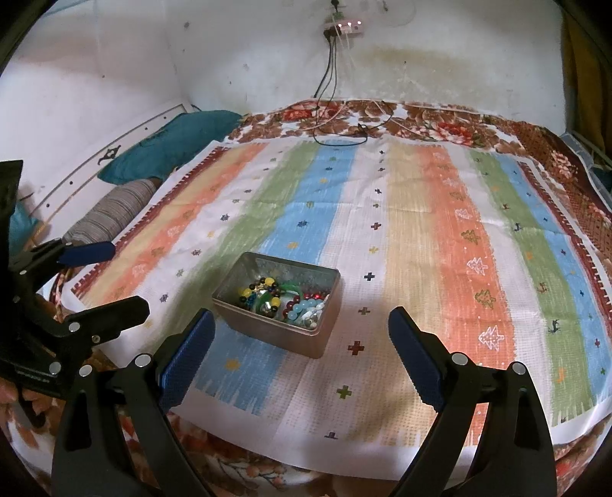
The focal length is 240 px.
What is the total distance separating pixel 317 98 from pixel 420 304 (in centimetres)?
103.1

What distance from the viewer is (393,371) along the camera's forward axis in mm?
229

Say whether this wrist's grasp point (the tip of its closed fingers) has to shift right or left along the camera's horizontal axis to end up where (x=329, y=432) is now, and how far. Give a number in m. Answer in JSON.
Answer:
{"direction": "right", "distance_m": 0.024}

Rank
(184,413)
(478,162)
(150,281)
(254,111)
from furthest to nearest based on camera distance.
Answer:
(254,111)
(478,162)
(150,281)
(184,413)

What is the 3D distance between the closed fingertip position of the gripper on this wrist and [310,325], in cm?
16.4

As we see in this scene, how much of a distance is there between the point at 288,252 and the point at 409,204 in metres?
0.264

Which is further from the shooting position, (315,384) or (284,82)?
(284,82)

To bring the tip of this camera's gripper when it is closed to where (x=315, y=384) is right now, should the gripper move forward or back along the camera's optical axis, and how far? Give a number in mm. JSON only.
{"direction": "forward", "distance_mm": 104}

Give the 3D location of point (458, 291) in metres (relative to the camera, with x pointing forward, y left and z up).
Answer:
(0.291, -0.225, -0.062)

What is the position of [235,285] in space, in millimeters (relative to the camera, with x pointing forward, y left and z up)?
(318, 98, -50)

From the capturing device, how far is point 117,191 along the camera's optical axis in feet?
2.099

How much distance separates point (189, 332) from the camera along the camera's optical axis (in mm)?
86

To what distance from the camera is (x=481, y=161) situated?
55.0cm

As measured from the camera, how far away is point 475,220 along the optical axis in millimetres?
387

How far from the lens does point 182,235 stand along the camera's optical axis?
49.2cm

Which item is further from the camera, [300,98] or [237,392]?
[300,98]

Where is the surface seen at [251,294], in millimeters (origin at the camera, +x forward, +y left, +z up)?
(336, 80, -66)

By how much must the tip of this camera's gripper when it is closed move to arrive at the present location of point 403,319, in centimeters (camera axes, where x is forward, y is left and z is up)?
(-3.2, -4.4, 0.5)

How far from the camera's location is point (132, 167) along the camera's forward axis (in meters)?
0.736

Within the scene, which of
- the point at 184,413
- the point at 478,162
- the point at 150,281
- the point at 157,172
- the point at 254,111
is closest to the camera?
the point at 184,413

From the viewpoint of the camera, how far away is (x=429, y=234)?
379mm

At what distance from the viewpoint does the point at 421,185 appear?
491 mm

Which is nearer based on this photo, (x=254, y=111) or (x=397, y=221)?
(x=397, y=221)

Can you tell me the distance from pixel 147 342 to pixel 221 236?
0.848 feet

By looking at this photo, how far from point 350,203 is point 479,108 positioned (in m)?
0.899

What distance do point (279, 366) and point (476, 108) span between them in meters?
1.193

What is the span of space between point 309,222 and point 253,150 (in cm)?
50.7
